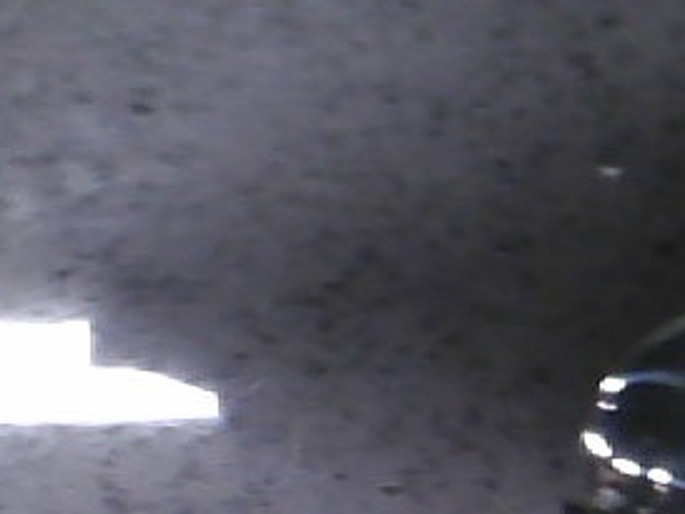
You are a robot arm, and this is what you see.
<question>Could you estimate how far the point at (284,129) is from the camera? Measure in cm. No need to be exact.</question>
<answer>20</answer>
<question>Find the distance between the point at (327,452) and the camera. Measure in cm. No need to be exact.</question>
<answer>20</answer>
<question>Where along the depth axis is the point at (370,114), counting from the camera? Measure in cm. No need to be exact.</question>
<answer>20</answer>
